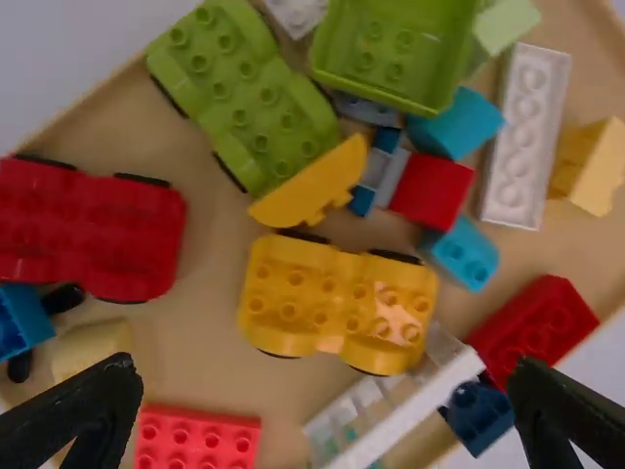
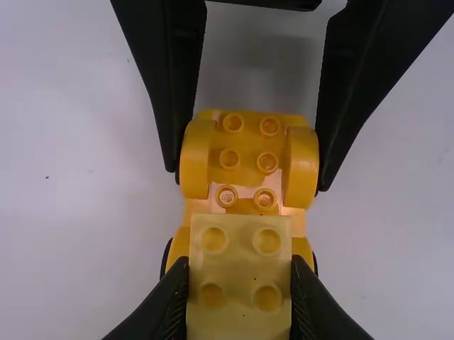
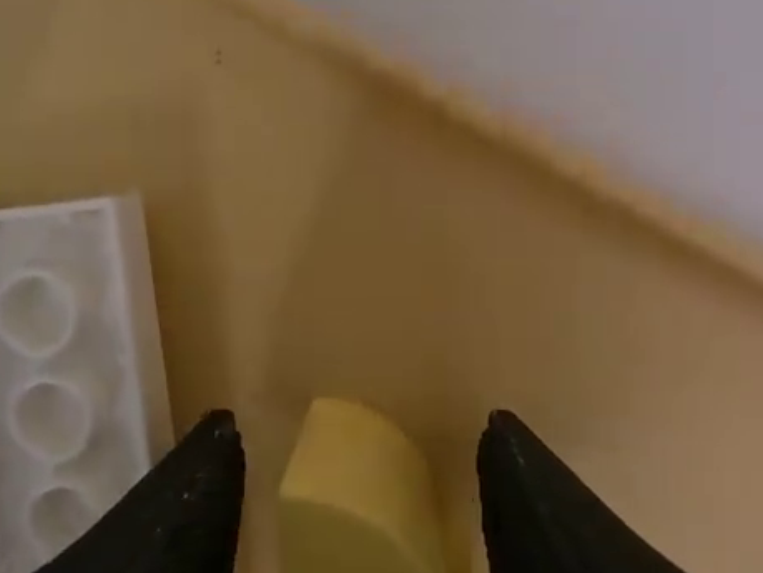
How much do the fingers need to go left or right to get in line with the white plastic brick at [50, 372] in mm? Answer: Left by 45 millimeters.
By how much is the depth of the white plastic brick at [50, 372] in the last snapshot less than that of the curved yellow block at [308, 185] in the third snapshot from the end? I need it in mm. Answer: 84 millimeters.
